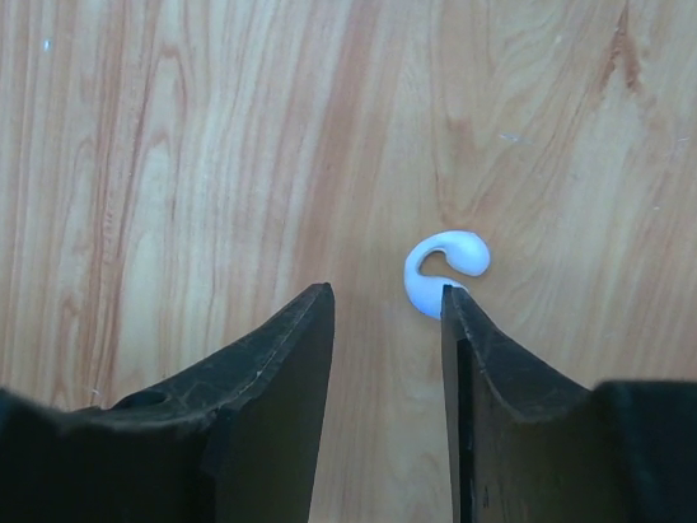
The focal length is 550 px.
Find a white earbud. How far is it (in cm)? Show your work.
Location: (463, 248)
Edge pixels: (409, 300), (475, 232)
Span in the image = sqrt((475 - 409)^2 + (300 - 232)^2) = 95 px
Physical span ≈ 2.9 cm
Distance from the camera = focal length * physical span / span in the image = 550 * 2.9 / 95 = 16.8 cm
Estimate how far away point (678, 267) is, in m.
0.172
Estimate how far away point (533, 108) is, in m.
0.162
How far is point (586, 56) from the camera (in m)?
0.159
